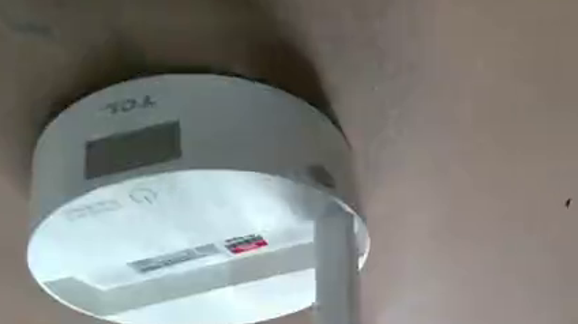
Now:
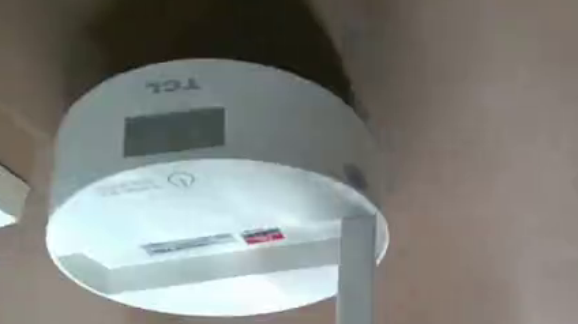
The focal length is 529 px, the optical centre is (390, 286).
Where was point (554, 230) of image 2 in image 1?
[410, 284]
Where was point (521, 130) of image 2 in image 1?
[384, 219]
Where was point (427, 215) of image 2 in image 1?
hidden
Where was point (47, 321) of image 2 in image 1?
out of view
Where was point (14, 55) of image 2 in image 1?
out of view
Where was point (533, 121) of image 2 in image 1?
[395, 214]
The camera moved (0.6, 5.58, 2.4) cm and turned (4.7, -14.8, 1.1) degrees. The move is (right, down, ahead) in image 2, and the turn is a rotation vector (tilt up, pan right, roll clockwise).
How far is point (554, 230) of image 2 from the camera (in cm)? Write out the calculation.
In image 1: (410, 284)
Lens distortion: small
Without the rotation = (410, 284) rotated by (-4.7, 14.8, -1.1) degrees = (552, 327)
Shift in y = 327 - 230 = 97 px
Pixels from centre = 327 - 286 = 41 px
Depth = (focal length * move down - pixels from centre * move ahead) / shift = (529 * 5.58 - 41 * 2.4) / 97 = (2951.82 - 98.4) / 97 = 2853.42 / 97 = 29.4 cm
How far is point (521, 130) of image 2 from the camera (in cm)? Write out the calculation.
In image 1: (384, 219)
Lens distortion: small
Without the rotation = (384, 219) rotated by (-4.7, 14.8, -1.1) degrees = (522, 260)
Shift in y = 260 - 130 = 130 px
Pixels from centre = 260 - 286 = -26 px
Depth = (focal length * move down - pixels from centre * move ahead) / shift = (529 * 5.58 - (-26) * 2.4) / 130 = (2951.82 - (-62.4)) / 130 = 3014.22 / 130 = 23.2 cm
